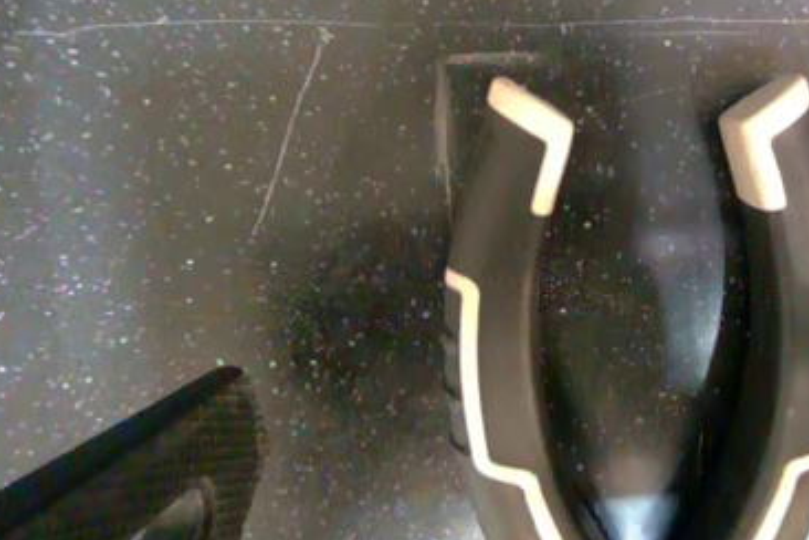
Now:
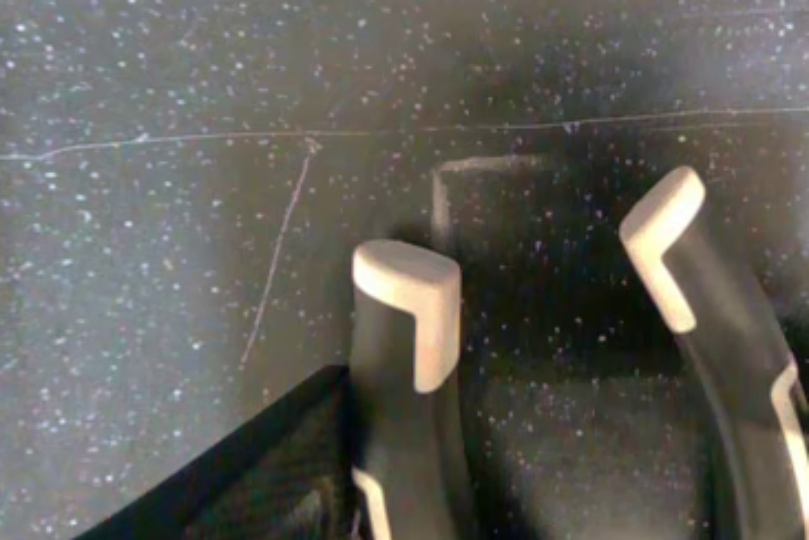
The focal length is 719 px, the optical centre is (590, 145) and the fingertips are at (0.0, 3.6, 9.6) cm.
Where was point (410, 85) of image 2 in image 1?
out of view
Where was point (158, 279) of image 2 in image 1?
[174, 155]
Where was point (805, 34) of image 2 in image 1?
out of view
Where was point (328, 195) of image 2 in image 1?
[338, 82]
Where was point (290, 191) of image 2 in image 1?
[302, 76]
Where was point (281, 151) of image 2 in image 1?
[295, 38]
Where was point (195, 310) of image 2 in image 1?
[209, 186]
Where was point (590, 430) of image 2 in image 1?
[573, 306]
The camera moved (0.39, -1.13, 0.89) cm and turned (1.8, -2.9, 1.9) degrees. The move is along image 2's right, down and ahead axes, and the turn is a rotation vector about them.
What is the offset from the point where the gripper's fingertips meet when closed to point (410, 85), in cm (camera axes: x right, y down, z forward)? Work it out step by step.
Match in image 1: out of view, so can't triangulate
Depth by eye: about 9.5 cm
Right of the camera = (x - centre x) * depth / focal length = (410 - 590) * 9.5 / 719 = -2.4 cm
Down from the camera = (y - centre y) * depth / focal length = (85 - 145) * 9.5 / 719 = -0.8 cm
From the fingertips = (right, down, depth) - fingertips = (-2.4, -0.8, 9.5) - (0.0, 3.6, 9.6) = (-2.4, -4.4, -0.1) cm
Would closing now pinch that exact spot? no
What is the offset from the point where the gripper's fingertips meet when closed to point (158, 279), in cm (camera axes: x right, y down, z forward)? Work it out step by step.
Match in image 1: (174, 155)
Lens distortion: small
Corrected for the turn = (174, 155) rotated by (-1.8, 2.9, -1.9) degrees = (222, 190)
Disparity in y = 190 - 279 = -89 px
Pixels from centre = 190 - 145 = 45 px
Depth = (focal length * move down - pixels from centre * move ahead) / disparity = (719 * (-1.13) - 45 * 0.89) / (-89) = (-812.47 - 40.05) / (-89) = -852.52 / (-89) = 9.6 cm
Right of the camera = (x - centre x) * depth / focal length = (158 - 590) * 9.6 / 719 = -5.8 cm
Down from the camera = (y - centre y) * depth / focal length = (279 - 145) * 9.6 / 719 = 1.8 cm
From the fingertips = (right, down, depth) - fingertips = (-5.8, 1.8, 9.6) - (0.0, 3.6, 9.6) = (-5.8, -1.8, 0.0) cm
Would closing now pinch that exact spot? no
